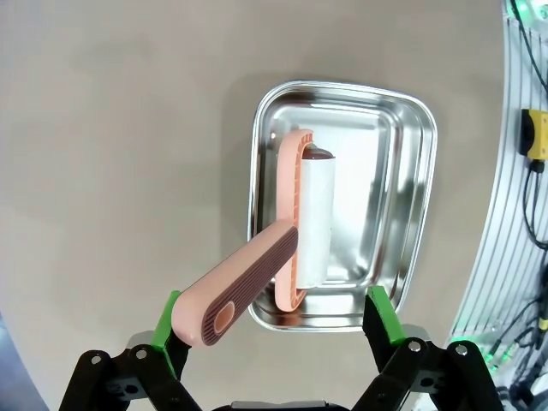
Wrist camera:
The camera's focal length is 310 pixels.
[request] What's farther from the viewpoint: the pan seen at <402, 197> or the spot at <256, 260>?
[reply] The pan seen at <402, 197> lies farther out.
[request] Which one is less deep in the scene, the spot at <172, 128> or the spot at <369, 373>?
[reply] The closer one is the spot at <172, 128>.
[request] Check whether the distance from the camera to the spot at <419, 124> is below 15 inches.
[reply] Yes.
